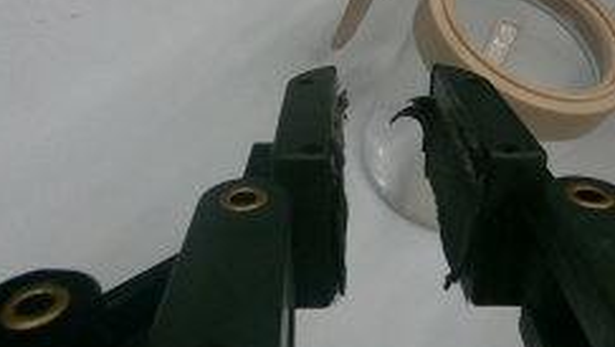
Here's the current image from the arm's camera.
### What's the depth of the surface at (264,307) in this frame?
5.9 cm

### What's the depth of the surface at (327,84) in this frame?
10.4 cm

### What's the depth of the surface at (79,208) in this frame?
21.5 cm

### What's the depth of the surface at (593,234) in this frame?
6.5 cm

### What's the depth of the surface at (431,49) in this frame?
18.2 cm

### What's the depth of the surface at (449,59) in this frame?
17.6 cm

